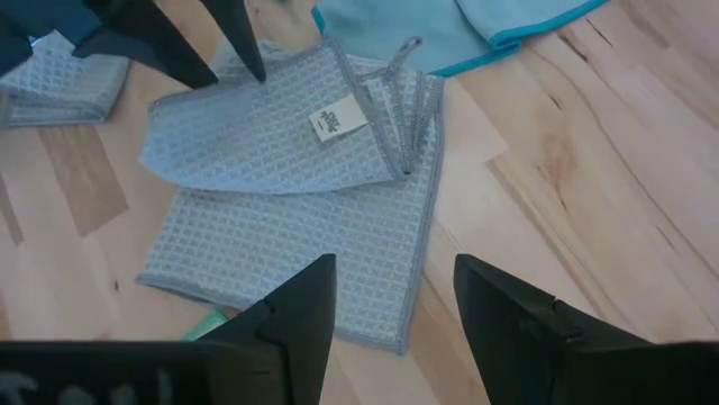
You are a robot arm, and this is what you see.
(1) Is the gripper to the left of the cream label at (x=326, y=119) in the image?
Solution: no
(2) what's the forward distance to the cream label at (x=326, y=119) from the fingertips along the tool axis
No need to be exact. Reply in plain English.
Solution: The forward offset of the cream label at (x=326, y=119) from the gripper's fingertips along the tool axis is 6 in.
